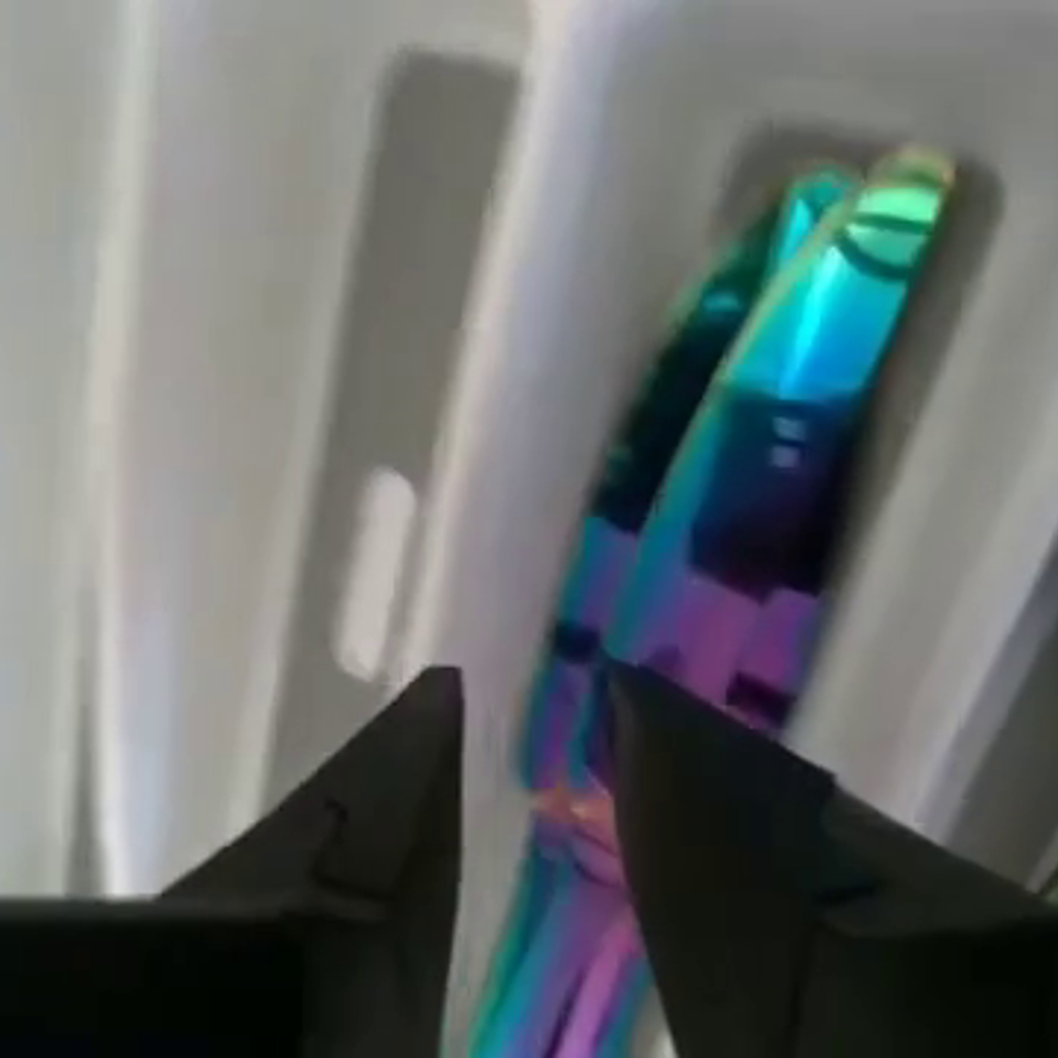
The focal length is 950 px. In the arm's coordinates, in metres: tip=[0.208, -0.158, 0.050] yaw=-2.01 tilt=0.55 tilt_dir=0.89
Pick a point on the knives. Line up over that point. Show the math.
Knives: pixel (753, 504)
Where the gripper would land: (626, 630)
Gap right in the image: about 0.014 m
Gap up in the image: about 0.018 m
Image right, in the arm's axes = (cos(yaw), sin(yaw)) = (cos(-2.01), sin(-2.01)) = (-0.425, -0.905)
Image up, in the arm's axes = (-sin(yaw), cos(yaw)) = (0.905, -0.425)
Move = gap right * image right + gap up * image up = 0.014 * (-0.425, -0.905) + 0.018 * (0.905, -0.425) = (0.010, -0.020) m
Goal = tip + move = (0.208, -0.158) + (0.010, -0.020) = (0.218, -0.178) m
Length of the move = sqrt(0.010^2 + (-0.020)^2) = 0.022 m
Lined up before moving (within 0.02 m)? 0.022 >= 0.02, so no
